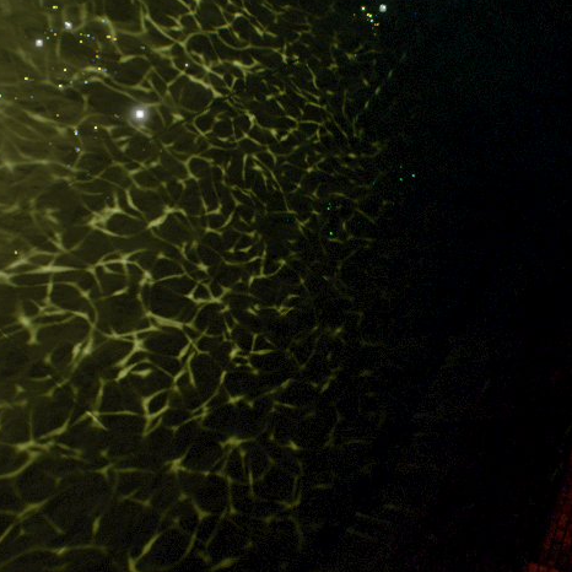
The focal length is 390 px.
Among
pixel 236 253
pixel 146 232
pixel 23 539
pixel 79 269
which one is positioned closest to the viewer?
pixel 23 539

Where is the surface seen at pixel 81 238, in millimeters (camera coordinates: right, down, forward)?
(-3596, -808, 7111)

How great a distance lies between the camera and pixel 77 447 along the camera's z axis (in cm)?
590

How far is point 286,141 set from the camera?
9.87 metres

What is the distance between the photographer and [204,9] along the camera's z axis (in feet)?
30.5

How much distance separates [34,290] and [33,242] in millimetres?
821

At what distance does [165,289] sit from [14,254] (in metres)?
2.37

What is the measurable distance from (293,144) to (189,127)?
2589 millimetres

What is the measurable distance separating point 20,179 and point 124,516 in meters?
5.68

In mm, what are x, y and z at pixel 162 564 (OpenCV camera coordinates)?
(-1822, 4114, 5631)

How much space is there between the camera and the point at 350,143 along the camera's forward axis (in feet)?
35.3

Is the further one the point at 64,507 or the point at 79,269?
the point at 79,269

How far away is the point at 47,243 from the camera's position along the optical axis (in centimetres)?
682

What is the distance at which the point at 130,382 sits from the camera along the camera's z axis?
6.57m

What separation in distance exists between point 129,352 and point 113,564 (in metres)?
3.11

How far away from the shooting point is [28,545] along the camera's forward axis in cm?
539

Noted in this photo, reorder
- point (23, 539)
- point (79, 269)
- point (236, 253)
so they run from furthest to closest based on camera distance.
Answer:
1. point (236, 253)
2. point (79, 269)
3. point (23, 539)

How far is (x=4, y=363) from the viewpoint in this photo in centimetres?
592

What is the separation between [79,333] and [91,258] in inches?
54.4

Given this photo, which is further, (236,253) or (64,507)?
(236,253)

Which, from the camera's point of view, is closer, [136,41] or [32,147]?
[32,147]

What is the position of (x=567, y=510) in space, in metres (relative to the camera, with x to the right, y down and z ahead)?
(2.95, 2.35, 3.88)

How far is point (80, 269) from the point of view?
6.97 m
